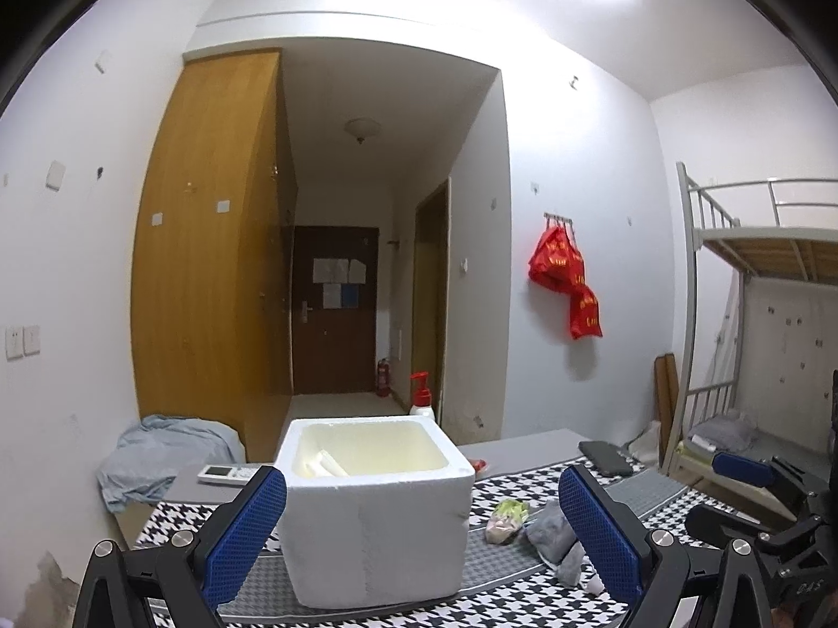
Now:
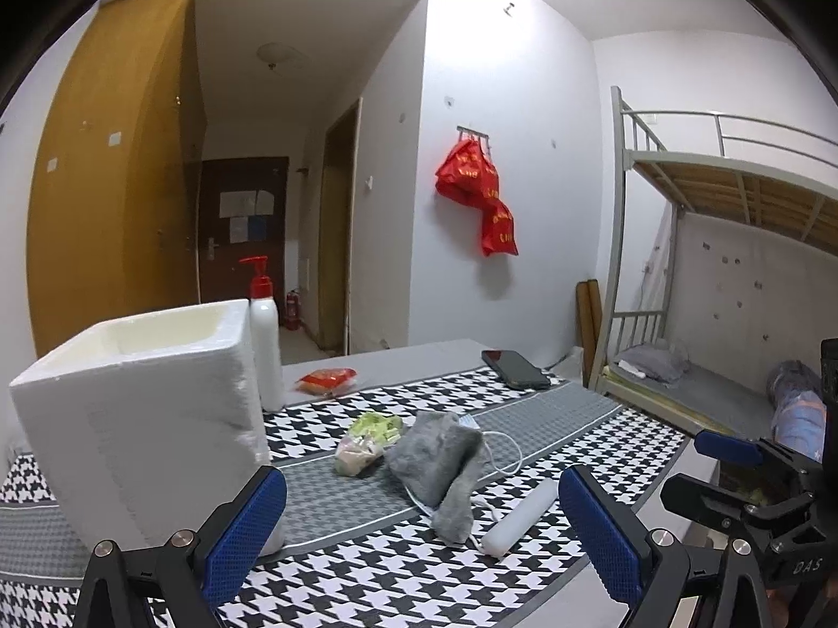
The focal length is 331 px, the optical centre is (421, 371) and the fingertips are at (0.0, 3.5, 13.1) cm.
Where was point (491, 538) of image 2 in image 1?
[592, 583]
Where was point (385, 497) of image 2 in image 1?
[523, 558]
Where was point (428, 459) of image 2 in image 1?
[555, 532]
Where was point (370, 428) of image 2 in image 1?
[510, 510]
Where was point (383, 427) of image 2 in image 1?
[519, 509]
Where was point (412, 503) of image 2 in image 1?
[541, 561]
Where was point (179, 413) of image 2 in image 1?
[430, 511]
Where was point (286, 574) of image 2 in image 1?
[463, 607]
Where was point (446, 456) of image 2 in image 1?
[568, 530]
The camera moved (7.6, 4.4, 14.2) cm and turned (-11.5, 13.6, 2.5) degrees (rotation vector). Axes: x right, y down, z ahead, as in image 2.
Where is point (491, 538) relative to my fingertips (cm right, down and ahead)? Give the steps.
In image 1: (592, 583)
Lens distortion: too large to triangulate
Estimated depth ≈ 22.0 cm
Right of the camera ≈ 5.2 cm
Down from the camera ≈ 12.4 cm
Offset = (right, down, depth) - fingertips = (5.2, 12.4, 22.0) - (0.0, 3.5, 13.1) = (5.2, 8.9, 8.9) cm
Between the fingers? no
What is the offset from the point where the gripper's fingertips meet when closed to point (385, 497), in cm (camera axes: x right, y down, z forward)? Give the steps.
In image 1: (523, 558)
Lens distortion: too large to triangulate
Estimated depth ≈ 28.0 cm
Right of the camera ≈ -3.2 cm
Down from the camera ≈ 11.3 cm
Offset = (right, down, depth) - fingertips = (-3.2, 11.3, 28.0) - (0.0, 3.5, 13.1) = (-3.2, 7.8, 14.9) cm
Between the fingers? no
